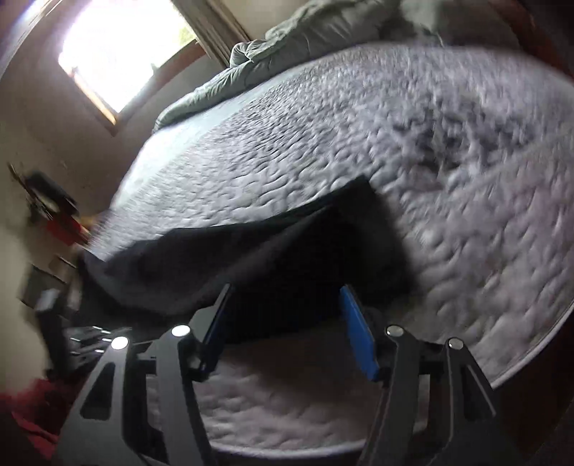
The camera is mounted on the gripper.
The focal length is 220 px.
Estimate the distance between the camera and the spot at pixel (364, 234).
6.6 inches
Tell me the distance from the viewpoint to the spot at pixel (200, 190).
14.5 inches
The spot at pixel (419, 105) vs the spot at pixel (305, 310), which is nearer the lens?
The spot at pixel (305, 310)
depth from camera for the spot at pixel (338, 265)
6.4 inches
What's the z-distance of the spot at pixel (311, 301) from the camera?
6.4 inches
